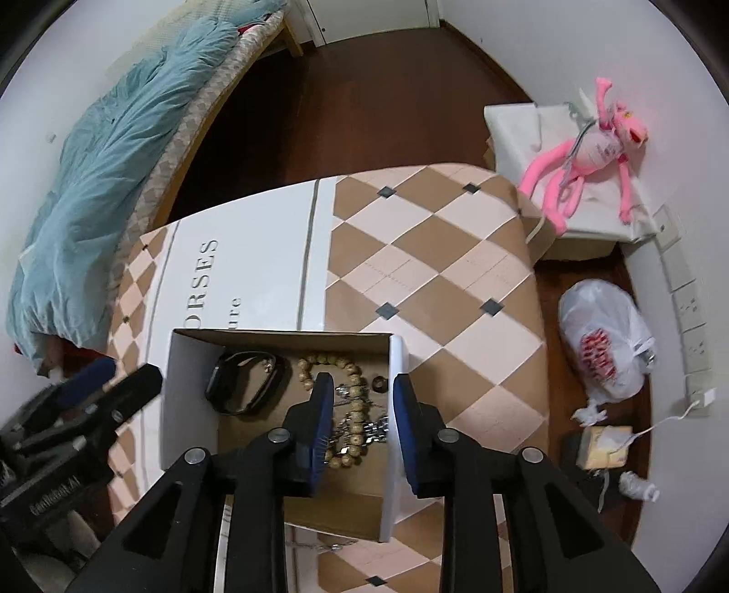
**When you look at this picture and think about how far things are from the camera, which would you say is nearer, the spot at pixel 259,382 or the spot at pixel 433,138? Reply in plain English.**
That would be the spot at pixel 259,382.

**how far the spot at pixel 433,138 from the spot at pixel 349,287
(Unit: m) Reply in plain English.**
Around 0.870 m.

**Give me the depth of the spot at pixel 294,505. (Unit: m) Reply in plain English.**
0.155 m, roughly.

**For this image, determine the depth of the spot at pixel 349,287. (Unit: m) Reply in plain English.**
It's 0.237 m away.

